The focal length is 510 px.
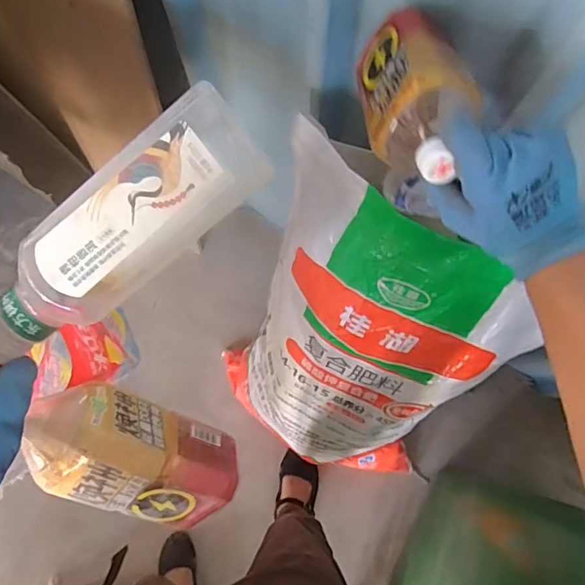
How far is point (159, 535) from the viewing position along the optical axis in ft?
4.107

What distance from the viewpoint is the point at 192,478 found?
42.8 cm

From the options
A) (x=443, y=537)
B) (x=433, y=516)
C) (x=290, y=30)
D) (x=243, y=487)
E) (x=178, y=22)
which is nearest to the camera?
(x=290, y=30)

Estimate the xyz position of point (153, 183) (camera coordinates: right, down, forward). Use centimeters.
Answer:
(-8.8, -6.9, 31.7)

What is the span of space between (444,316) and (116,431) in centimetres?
46.5

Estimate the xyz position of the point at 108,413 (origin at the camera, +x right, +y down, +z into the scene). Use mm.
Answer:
(-144, 95, 393)

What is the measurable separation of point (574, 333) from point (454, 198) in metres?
0.134

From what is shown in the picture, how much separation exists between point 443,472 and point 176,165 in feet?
4.120

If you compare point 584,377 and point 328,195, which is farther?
point 328,195

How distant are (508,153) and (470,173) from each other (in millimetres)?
29

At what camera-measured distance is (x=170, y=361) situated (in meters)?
1.431

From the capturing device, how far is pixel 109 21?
724 mm

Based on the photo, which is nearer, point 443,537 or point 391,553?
point 443,537

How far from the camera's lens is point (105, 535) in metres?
1.257

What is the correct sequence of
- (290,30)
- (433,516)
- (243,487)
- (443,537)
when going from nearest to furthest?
(290,30) < (443,537) < (433,516) < (243,487)

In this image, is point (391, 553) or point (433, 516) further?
point (391, 553)

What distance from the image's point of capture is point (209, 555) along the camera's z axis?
126.8 cm

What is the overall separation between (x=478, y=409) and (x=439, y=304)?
750 millimetres

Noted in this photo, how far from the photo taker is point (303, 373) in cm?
89.3

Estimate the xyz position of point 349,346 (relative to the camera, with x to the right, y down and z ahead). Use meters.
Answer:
(0.088, 0.084, 0.783)

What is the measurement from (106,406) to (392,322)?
1.430 ft

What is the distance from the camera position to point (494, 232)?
0.393 metres

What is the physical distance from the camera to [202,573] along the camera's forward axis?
4.104 ft
